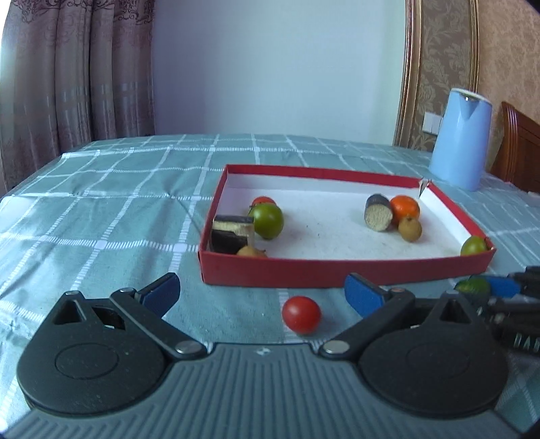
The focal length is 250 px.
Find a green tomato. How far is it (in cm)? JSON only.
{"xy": [267, 215], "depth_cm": 23.7}
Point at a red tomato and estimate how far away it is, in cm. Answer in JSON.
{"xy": [300, 313], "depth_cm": 15.2}
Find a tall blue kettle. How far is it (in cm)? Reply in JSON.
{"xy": [458, 159], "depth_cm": 44.4}
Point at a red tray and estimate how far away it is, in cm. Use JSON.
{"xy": [325, 241], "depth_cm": 25.0}
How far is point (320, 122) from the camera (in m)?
1.10
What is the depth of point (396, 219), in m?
0.28
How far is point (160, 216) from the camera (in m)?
0.27
